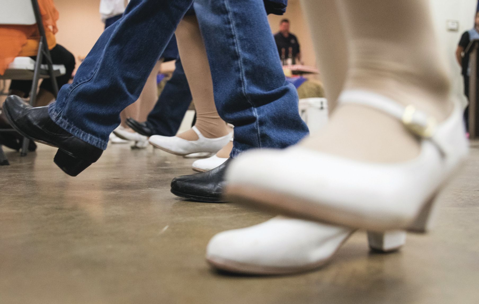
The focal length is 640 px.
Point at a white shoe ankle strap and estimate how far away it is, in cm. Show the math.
Position in the image: (401, 113)
Edges: (346, 90), (452, 147)
Apparent size = √((452 - 346)² + (147 - 90)²) = 120 px
Physical size ≈ 12.7 cm
Distance from the camera = focal length × physical size / apparent size = 640 × 12.7 / 120 = 67.7 cm
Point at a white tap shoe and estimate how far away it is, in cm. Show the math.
Position in the image: (354, 179)
Edges: (228, 196), (461, 159)
Apparent size = √((461 - 228)² + (196 - 159)²) = 236 px
Physical size ≈ 23.8 cm
Distance from the camera = focal length × physical size / apparent size = 640 × 23.8 / 236 = 64.5 cm
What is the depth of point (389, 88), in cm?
70.2
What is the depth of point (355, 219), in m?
0.64
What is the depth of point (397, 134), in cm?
68.5
